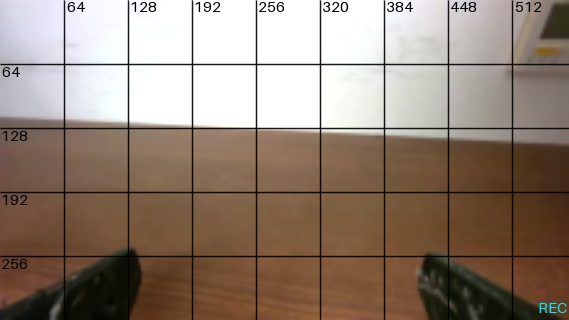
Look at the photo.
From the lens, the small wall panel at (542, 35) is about 48.2 cm away.
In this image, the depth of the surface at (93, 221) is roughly 37.6 cm.
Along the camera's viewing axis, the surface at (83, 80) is 64.0 cm out.
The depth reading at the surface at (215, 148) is 56.5 cm.
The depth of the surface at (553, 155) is 53.7 cm.
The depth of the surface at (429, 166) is 49.7 cm.
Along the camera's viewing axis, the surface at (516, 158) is 52.6 cm out.
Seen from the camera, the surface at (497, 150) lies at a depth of 55.2 cm.
